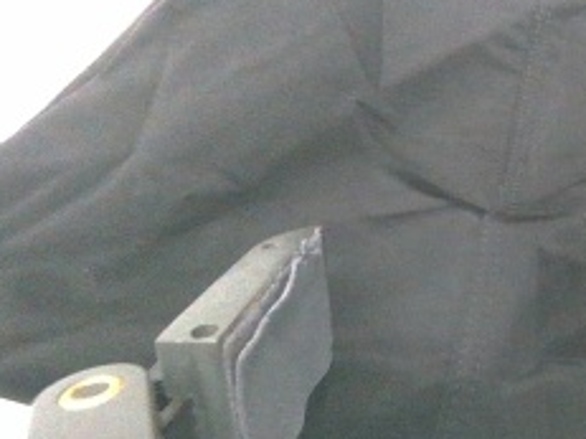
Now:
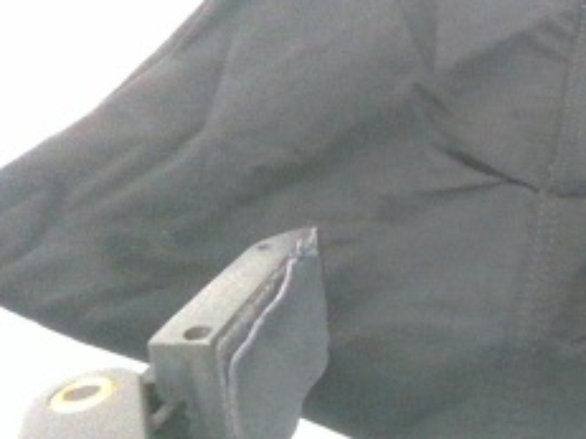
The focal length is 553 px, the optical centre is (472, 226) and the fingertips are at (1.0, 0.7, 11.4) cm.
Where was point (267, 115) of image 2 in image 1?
[202, 138]
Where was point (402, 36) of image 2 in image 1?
[345, 51]
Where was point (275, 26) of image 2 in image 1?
[212, 42]
